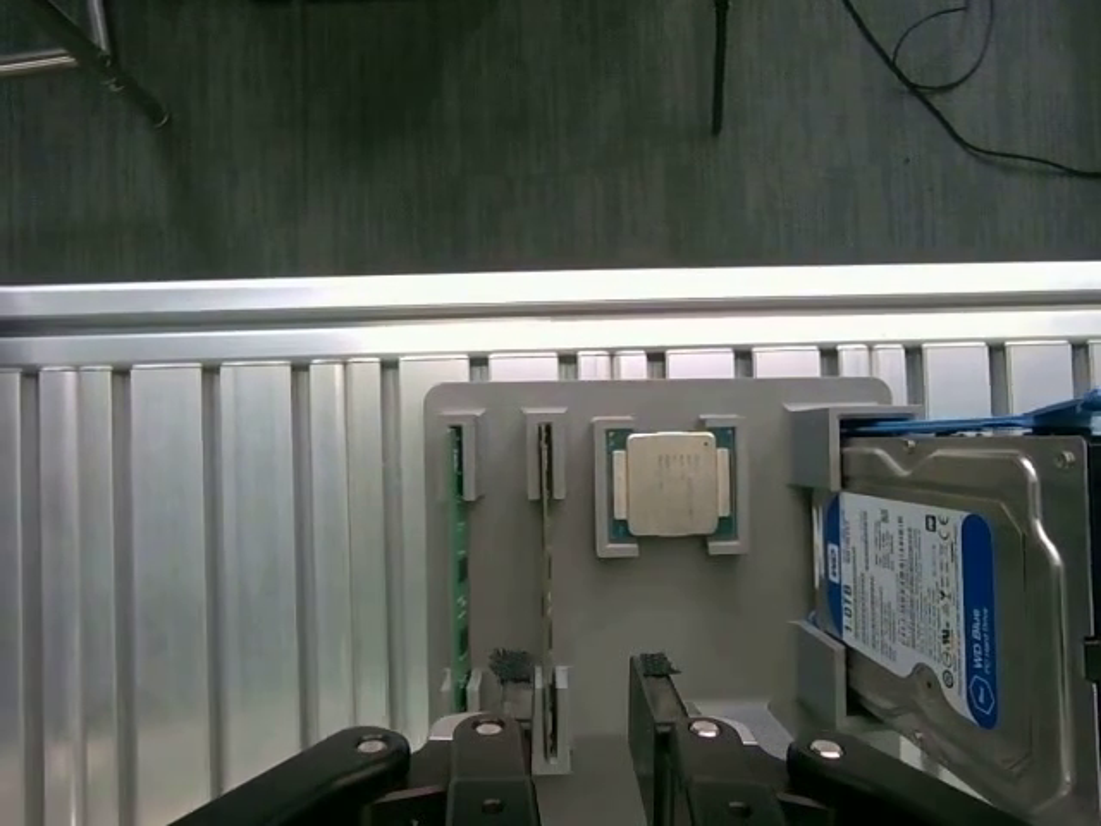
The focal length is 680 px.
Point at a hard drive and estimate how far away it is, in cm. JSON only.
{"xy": [953, 567], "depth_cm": 19.6}
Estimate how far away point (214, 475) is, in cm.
30.4
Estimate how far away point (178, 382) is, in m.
0.299
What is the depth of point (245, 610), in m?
0.297
